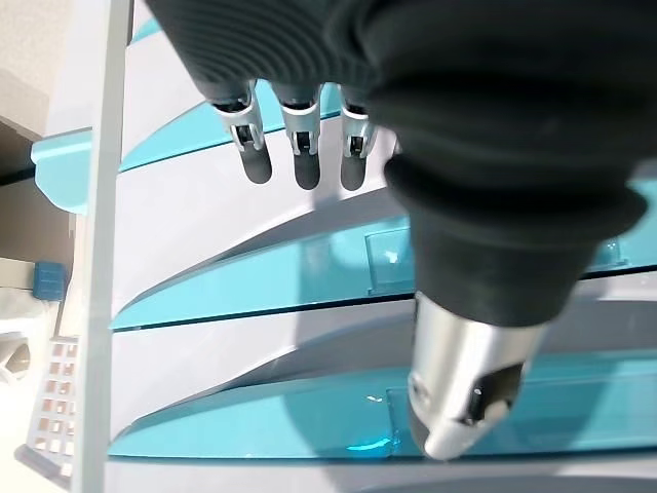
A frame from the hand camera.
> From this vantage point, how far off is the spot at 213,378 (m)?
0.153 metres
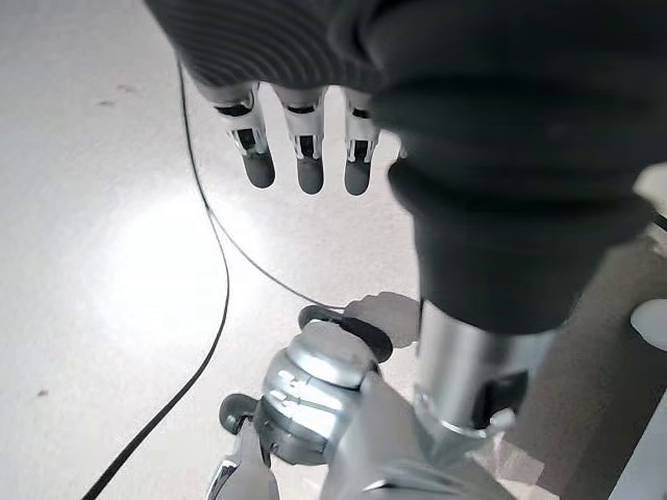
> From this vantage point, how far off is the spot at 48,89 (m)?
0.574 metres
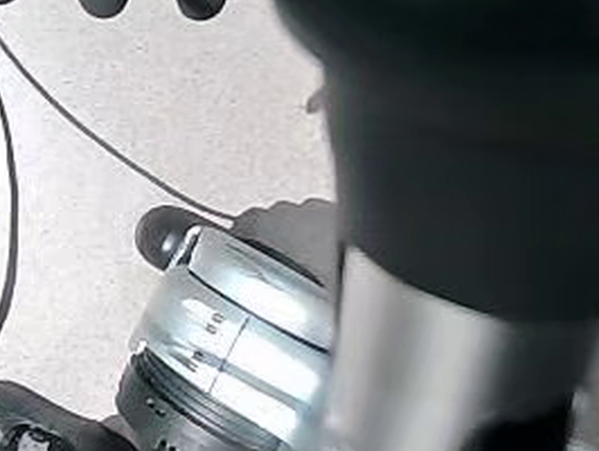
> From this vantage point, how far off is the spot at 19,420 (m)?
0.534 metres
